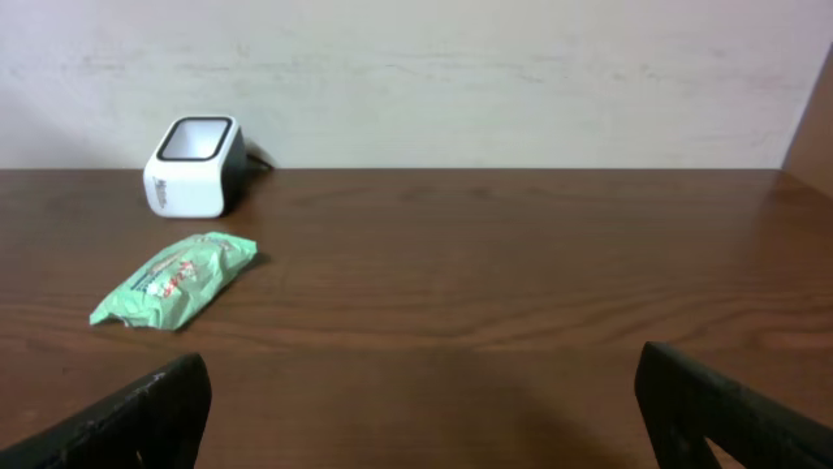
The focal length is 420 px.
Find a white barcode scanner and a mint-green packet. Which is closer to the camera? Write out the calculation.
White barcode scanner: at (195, 170), depth ≈ 46.0 cm
Mint-green packet: at (165, 292), depth ≈ 32.6 cm
Comparison: 32.6 < 46.0
Closer: mint-green packet
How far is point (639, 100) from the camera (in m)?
0.569
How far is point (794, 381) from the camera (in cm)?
29.4
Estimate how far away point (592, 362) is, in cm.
30.5
